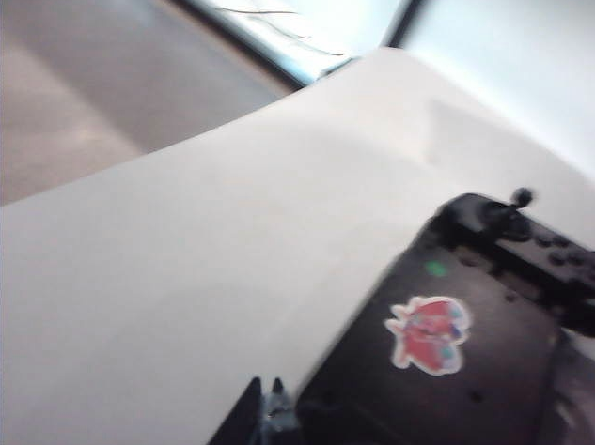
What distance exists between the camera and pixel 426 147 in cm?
34.2

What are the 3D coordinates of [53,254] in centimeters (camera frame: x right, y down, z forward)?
(-10.1, 1.3, 17.9)

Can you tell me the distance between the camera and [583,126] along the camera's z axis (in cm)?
99.1

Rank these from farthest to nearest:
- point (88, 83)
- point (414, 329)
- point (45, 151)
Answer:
1. point (88, 83)
2. point (45, 151)
3. point (414, 329)

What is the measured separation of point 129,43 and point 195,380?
1.616 meters

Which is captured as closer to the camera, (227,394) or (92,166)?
(227,394)

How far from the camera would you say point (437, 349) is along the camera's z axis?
0.178 meters

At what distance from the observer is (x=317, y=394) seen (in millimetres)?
147

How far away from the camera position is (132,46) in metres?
1.513

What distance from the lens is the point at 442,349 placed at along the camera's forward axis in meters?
0.179

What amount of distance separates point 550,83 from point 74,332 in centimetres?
113.7

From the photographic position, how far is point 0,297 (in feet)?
0.527

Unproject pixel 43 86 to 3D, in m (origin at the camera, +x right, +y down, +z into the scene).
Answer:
(-0.724, -0.388, 1.238)

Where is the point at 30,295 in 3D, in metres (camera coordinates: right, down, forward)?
(-0.101, 0.028, 0.165)

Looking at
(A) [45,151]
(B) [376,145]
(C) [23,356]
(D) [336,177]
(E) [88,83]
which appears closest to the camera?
(C) [23,356]

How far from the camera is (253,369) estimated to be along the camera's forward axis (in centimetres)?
17.6

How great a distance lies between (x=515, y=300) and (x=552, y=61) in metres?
0.989

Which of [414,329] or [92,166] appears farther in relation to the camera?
[92,166]

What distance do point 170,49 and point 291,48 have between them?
46.5cm

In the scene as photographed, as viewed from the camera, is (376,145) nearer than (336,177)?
No

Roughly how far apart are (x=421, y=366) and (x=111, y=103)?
4.373ft

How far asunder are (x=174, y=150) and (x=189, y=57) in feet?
4.909

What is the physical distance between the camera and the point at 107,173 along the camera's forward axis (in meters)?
0.217
